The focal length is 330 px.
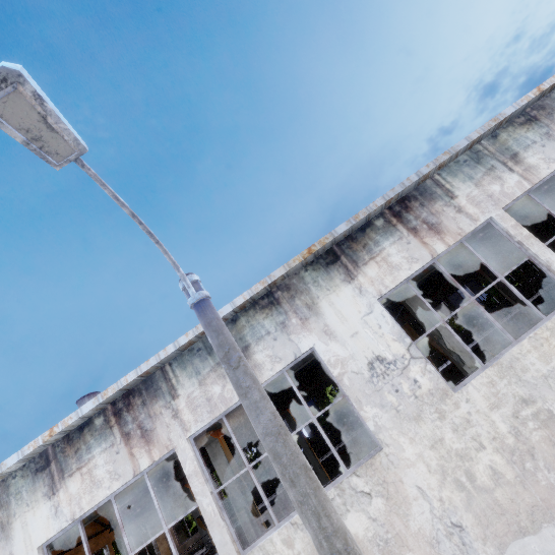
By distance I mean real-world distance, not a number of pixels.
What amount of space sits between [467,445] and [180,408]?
21.5ft

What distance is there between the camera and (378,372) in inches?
300

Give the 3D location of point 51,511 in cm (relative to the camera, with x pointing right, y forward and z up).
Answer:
(-534, 835, -553)

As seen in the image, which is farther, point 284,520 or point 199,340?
point 199,340

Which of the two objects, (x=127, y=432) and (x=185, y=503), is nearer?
(x=127, y=432)

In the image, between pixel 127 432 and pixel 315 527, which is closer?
pixel 315 527

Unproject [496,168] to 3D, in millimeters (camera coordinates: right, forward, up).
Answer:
(6036, 8489, 3014)

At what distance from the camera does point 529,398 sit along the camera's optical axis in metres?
6.78

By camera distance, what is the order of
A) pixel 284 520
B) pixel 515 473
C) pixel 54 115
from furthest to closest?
1. pixel 284 520
2. pixel 515 473
3. pixel 54 115

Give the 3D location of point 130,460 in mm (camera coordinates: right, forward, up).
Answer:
(-3509, 8296, -4387)

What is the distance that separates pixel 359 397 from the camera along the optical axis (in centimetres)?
755

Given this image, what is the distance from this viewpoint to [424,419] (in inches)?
280

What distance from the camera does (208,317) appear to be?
160 inches

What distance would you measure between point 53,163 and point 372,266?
277 inches

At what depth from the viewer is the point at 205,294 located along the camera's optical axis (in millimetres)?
4236

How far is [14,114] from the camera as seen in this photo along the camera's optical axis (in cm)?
280

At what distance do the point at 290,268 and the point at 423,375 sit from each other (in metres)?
4.02

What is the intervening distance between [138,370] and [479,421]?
26.1 ft

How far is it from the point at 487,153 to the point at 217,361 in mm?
9328

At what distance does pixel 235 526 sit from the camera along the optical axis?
22.1m

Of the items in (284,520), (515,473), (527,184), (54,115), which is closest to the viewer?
(54,115)

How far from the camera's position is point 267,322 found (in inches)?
338

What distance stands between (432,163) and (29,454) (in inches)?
501
